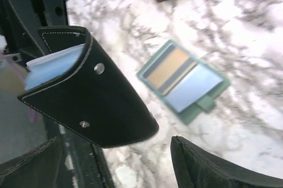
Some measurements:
Which way should the end effector shift to line up with the flat teal sleeve located at (x=183, y=79), left or right? Return JSON.
Answer:
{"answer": "right"}
Tell me whether the jaws would still fall short of the flat teal sleeve located at (x=183, y=79) once pushed 280 mm along their axis. Return JSON.
Answer:
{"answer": false}
